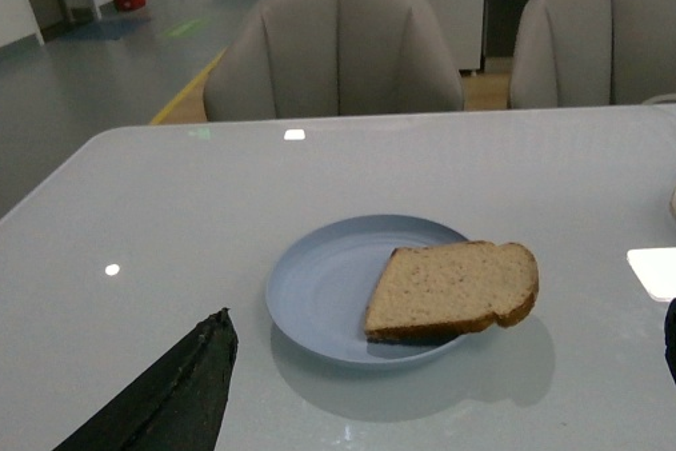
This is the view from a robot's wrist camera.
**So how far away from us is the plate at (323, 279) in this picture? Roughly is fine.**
504 millimetres.

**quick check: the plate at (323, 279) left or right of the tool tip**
Left.

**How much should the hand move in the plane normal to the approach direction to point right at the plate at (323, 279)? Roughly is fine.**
69 millimetres left; 253 millimetres down.

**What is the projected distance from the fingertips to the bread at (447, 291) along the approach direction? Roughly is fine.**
257 millimetres.

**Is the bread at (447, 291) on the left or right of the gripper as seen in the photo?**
Right.

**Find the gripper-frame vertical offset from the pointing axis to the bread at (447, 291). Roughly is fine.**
216 millimetres down.

